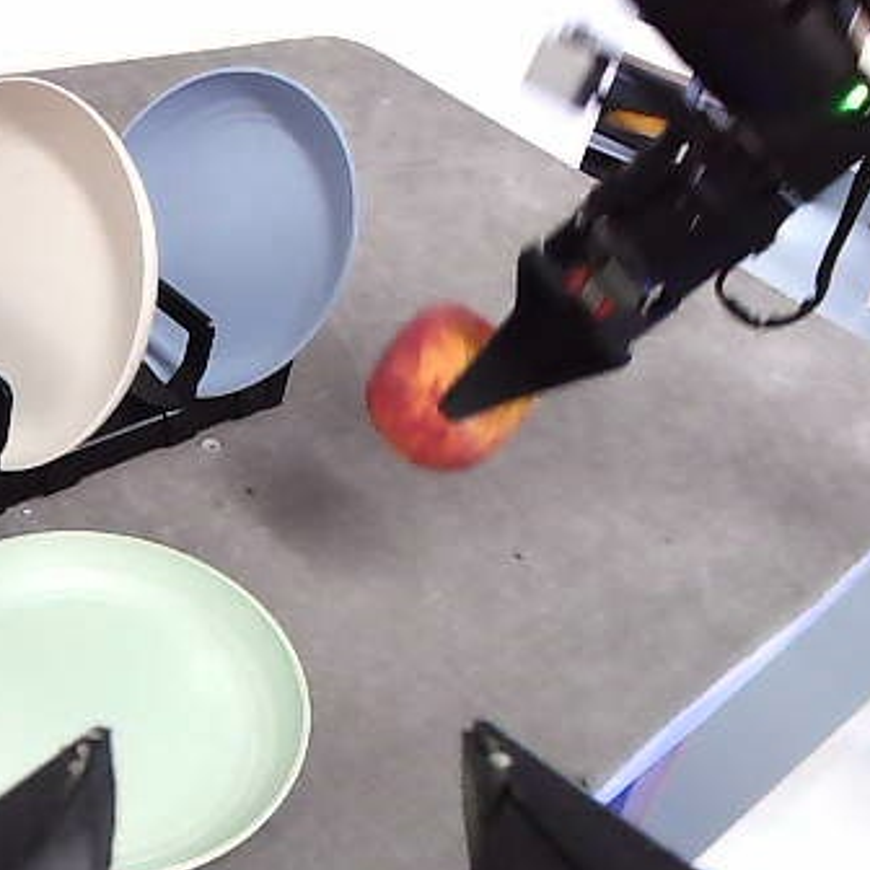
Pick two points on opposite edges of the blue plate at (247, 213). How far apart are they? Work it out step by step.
Physical size ≈ 18.6 cm
Edge pixels: (218, 71), (295, 356)
Apparent size = √((295 - 218)² + (356 - 71)²) = 295 px
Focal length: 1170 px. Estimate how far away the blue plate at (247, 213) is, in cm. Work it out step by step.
Depth = focal length × physical size / apparent size = 1170 × 18.6 / 295 = 73.8 cm
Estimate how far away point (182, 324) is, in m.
0.69
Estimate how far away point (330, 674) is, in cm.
60.0
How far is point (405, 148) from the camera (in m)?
1.10
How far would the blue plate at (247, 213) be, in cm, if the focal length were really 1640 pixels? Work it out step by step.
Depth = focal length × physical size / apparent size = 1640 × 18.6 / 295 = 103.4 cm
